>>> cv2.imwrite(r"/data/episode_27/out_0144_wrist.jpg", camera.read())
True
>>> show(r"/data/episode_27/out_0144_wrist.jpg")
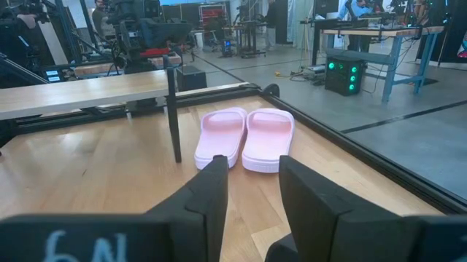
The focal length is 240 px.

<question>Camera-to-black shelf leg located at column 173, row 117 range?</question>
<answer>42 centimeters</answer>
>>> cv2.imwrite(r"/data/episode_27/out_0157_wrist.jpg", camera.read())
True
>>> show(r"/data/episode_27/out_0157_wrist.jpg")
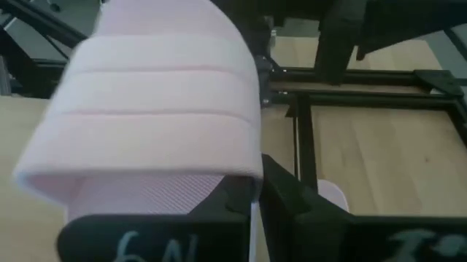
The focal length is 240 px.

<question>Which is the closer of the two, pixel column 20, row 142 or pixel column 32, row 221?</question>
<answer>pixel column 32, row 221</answer>
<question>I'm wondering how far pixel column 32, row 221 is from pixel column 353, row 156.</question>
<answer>39 centimeters</answer>
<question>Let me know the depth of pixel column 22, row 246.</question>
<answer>17 centimeters</answer>
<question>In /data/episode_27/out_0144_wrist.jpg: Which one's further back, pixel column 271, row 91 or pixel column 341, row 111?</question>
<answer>pixel column 341, row 111</answer>
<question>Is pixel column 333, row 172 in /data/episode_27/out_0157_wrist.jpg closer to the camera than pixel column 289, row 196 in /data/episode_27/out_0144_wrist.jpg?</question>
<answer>no</answer>
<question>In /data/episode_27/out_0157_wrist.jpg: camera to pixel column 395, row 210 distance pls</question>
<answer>32 centimeters</answer>
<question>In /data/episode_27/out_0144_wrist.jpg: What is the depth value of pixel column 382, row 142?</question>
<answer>203 centimeters</answer>
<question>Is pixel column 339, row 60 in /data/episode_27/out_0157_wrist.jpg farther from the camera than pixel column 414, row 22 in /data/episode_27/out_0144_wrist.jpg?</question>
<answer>no</answer>
